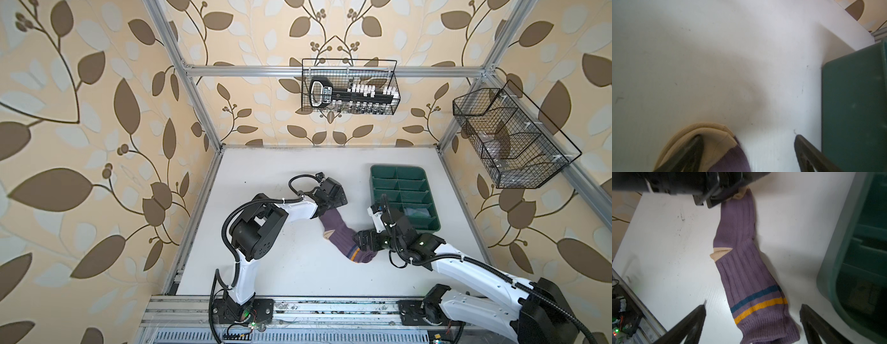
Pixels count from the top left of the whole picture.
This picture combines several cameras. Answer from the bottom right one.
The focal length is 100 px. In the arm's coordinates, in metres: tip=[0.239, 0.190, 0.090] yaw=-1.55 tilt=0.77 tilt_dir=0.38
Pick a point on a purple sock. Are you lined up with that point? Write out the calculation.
Purple sock: pixel (742, 264)
Where the gripper would land, going straight down: (765, 298)
Gap right in the image ≈ -0.041 m
Gap up in the image ≈ 0.056 m
Image right, in the arm's axes = (cos(yaw), sin(yaw)) = (cos(-1.55), sin(-1.55)) = (0.021, -1.000)
Image up, in the arm's axes = (-sin(yaw), cos(yaw)) = (1.000, 0.021)
Move = gap right * image right + gap up * image up = -0.041 * (0.021, -1.000) + 0.056 * (1.000, 0.021) = (0.055, 0.042) m
New position = tip + move = (0.239, 0.190) + (0.055, 0.042) = (0.294, 0.232) m
Distance to move = sqrt(0.055^2 + 0.042^2) = 0.069 m
Lined up (within 0.02 m)? 0.069 >= 0.02, so no
